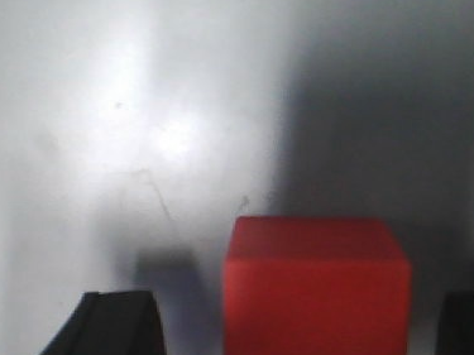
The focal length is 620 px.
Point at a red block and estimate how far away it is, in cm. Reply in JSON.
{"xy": [317, 288], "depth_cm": 11.3}
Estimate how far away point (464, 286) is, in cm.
14.6
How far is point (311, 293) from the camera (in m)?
0.113
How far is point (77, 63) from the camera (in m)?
0.137
